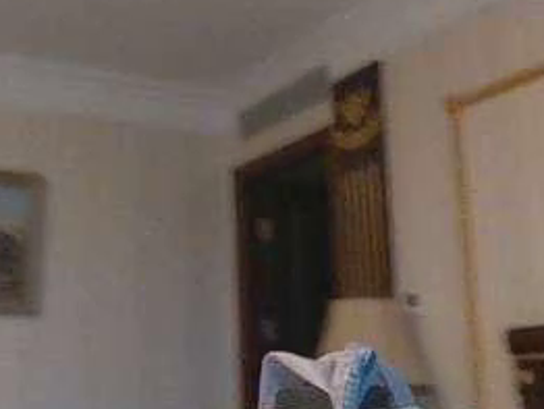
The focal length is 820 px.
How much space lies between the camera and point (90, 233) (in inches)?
146.55

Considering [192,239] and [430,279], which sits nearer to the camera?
[430,279]

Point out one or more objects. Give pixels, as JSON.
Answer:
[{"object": "grey-blue clothes", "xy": [333, 378]}]

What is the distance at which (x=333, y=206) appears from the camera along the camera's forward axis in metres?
3.353

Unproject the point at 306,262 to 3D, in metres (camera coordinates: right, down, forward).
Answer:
(0.163, 0.274, 3.849)

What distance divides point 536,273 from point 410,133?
2.574 ft

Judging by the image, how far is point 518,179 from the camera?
8.479 ft

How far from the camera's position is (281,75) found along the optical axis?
3.804 metres

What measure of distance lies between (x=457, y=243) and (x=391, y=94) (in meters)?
0.685

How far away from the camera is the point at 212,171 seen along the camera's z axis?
163.28 inches

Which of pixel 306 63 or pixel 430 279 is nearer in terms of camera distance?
pixel 430 279

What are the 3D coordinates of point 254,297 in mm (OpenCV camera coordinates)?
(-83, 451, 3947)

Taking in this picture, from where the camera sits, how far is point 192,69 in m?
3.896

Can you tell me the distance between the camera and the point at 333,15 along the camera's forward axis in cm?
337.6

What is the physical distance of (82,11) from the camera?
3228 millimetres

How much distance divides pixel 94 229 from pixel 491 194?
73.23 inches

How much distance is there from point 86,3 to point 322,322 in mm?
1684
